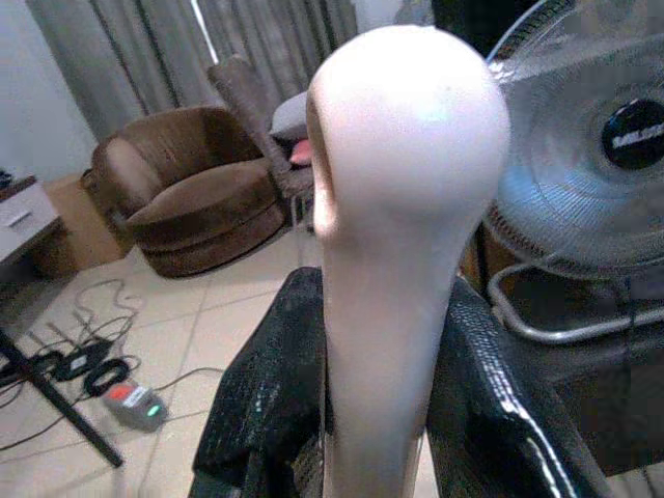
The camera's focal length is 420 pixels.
Measured from the camera, the farther of the surface at (447, 40) and the surface at (628, 180) is the surface at (628, 180).
